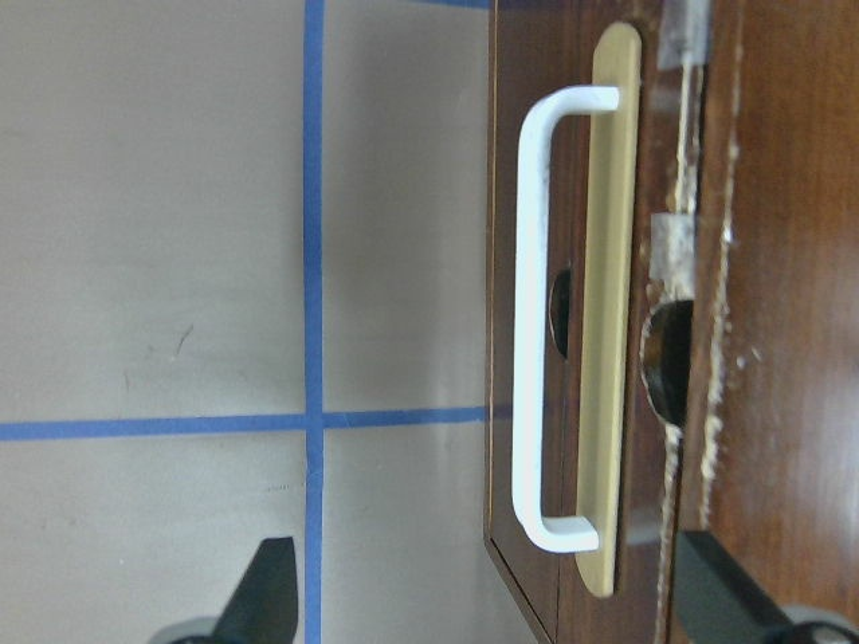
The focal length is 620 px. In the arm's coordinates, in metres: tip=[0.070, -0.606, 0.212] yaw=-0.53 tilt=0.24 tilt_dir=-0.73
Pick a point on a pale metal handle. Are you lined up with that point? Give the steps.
Pale metal handle: at (588, 530)
Where the gripper would land: (371, 364)
Offset right in the picture ≈ 0.061 m
Offset up in the picture ≈ -0.033 m
Picture right, in the arm's axes = (cos(yaw), sin(yaw)) = (cos(-0.53), sin(-0.53)) = (0.863, -0.506)
Picture up, in the arm's axes = (-sin(yaw), cos(yaw)) = (0.506, 0.863)
Move = offset right × picture right + offset up × picture up = 0.061 × (0.863, -0.506) + (-0.033) × (0.506, 0.863) = (0.036, -0.059) m
Goal = tip + move = (0.070, -0.606) + (0.036, -0.059) = (0.106, -0.665) m
Distance to move = √(0.036² + (-0.059)²) = 0.069 m
Lined up (within 0.02 m)? 0.069 ≥ 0.02, so no
